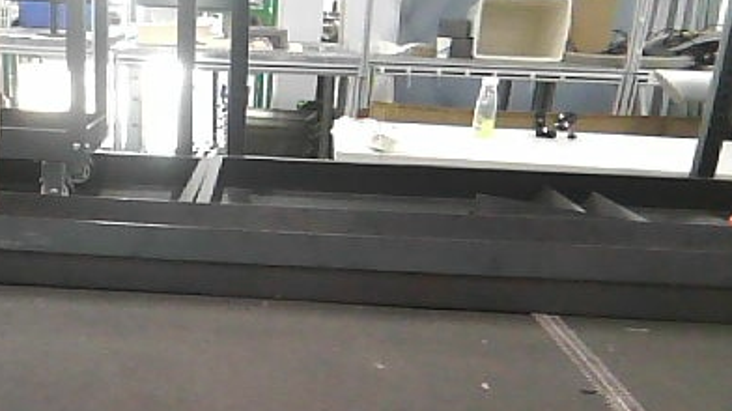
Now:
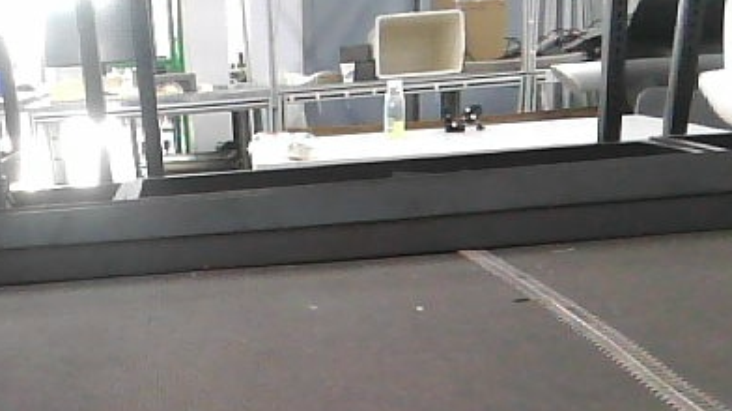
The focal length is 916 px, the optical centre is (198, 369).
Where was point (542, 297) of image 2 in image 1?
[608, 392]
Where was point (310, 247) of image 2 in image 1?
[384, 290]
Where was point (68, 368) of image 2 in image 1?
[136, 407]
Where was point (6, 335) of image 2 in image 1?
[80, 353]
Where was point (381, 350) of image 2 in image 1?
out of view
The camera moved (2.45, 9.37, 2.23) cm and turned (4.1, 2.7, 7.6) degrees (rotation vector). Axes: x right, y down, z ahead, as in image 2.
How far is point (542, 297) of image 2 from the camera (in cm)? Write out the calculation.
Match in image 1: (608, 392)
Lens distortion: small
Corrected for the turn = (608, 392) rotated by (-4.1, -2.7, -7.6) degrees = (562, 406)
Disparity in y = 406 - 297 = 109 px
Pixels from centre = 406 - 369 = 37 px
Depth = (focal length × move down - pixels from centre × move ahead) / disparity = (916 × 9.37 - 37 × 2.23) / 109 = (8582.92 - 82.51) / 109 = 8500.41 / 109 = 78.0 cm
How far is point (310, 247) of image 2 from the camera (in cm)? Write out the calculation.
Match in image 1: (384, 290)
Lens distortion: small
Corrected for the turn = (384, 290) rotated by (-4.1, -2.7, -7.6) degrees = (331, 335)
Disparity in y = 335 - 247 = 88 px
Pixels from centre = 335 - 369 = -34 px
Depth = (focal length × move down - pixels from centre × move ahead) / disparity = (916 × 9.37 - (-34) × 2.23) / 88 = (8582.92 - (-75.82)) / 88 = 8658.74 / 88 = 98.4 cm
